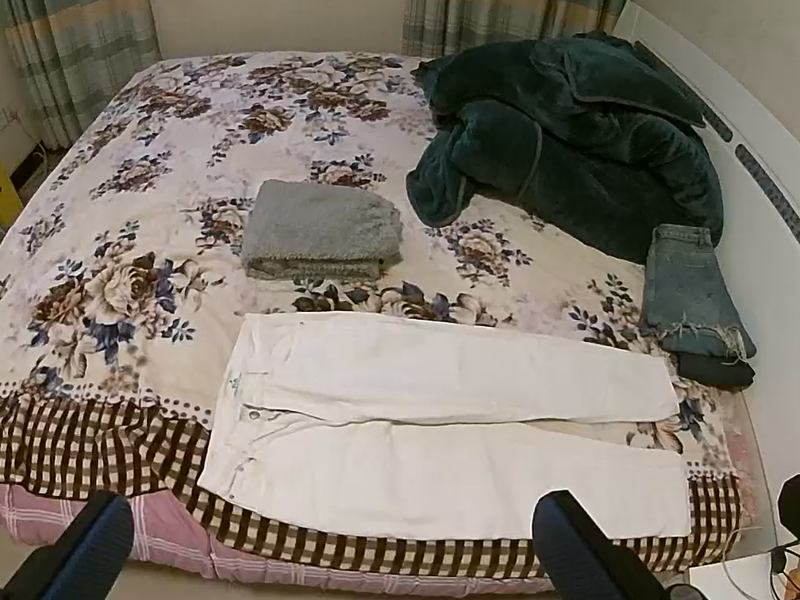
**Question:** Move the dark garment located at <716, 372>, not the camera: which way, horizontally, gets it centred in the image?
**Answer:** left

**Question:** In the photo, is the dark garment located at <716, 372> further right or further left than the folded grey garment located at <320, 230>?
**Answer:** right

**Question:** Down or up in the picture: which way must the dark garment located at <716, 372> go to end up at the folded grey garment located at <320, 230>?
**Answer:** up

**Question:** At a 7 inches opening, is the folded grey garment located at <320, 230> too wide for the gripper fingers?
**Answer:** yes

